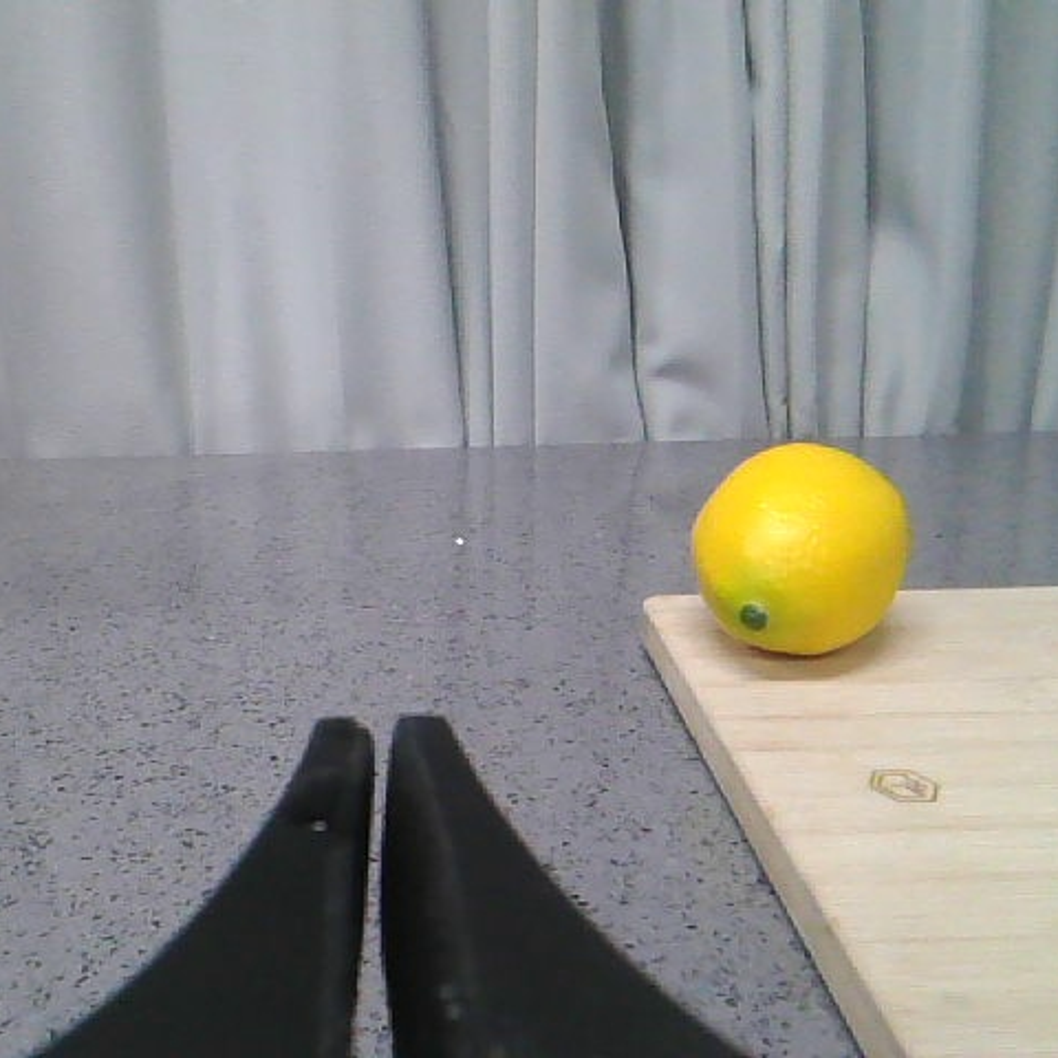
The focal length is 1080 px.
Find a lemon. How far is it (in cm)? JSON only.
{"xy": [801, 541], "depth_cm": 34.5}
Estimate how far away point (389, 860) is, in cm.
10.4
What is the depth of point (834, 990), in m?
0.240
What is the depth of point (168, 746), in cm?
36.8
